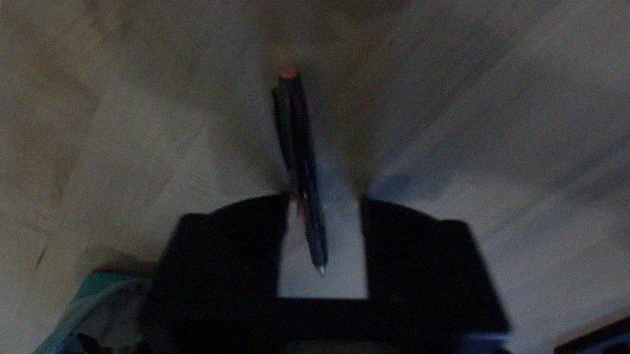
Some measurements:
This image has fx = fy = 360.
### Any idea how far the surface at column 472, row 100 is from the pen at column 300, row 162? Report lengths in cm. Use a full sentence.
The 3D distance between the surface at column 472, row 100 and the pen at column 300, row 162 comes to 8.6 cm.

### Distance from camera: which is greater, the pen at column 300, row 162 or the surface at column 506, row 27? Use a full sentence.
Comparing how far the pen at column 300, row 162 and the surface at column 506, row 27 are from the camera, the farther is the pen at column 300, row 162.

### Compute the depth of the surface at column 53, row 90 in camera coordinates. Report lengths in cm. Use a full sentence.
The distance from the camera to the surface at column 53, row 90 is 16.7 cm.

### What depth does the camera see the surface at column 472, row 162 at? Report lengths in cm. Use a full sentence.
The range from the camera to the surface at column 472, row 162 is 19.1 cm.

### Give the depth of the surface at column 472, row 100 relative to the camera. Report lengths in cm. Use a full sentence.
The distance from the camera to the surface at column 472, row 100 is 16.8 cm.

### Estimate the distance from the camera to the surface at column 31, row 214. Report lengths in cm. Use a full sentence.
The estimated depth of the surface at column 31, row 214 from the camera is 21.8 cm.

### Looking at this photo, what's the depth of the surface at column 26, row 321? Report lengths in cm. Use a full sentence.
From the lens, the surface at column 26, row 321 is about 29.7 cm away.

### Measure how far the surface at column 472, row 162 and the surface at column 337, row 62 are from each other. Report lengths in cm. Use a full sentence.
Measured point to point, the surface at column 472, row 162 and the surface at column 337, row 62 are 9.1 cm apart.

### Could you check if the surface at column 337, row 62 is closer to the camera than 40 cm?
Yes.

